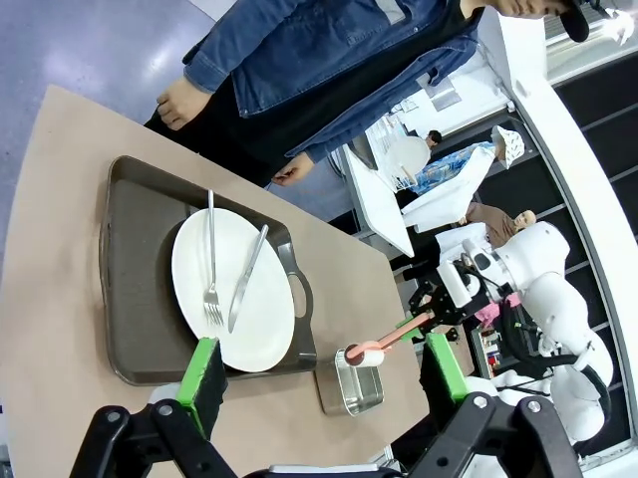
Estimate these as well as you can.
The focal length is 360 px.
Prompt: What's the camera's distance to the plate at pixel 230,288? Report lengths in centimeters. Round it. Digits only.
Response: 53

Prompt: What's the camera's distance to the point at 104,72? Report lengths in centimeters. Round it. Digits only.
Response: 146

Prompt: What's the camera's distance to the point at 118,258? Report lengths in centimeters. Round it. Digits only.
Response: 38

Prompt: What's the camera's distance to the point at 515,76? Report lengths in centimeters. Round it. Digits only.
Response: 359

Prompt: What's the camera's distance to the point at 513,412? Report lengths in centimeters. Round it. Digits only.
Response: 9

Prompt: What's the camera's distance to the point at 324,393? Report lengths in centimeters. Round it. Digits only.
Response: 61

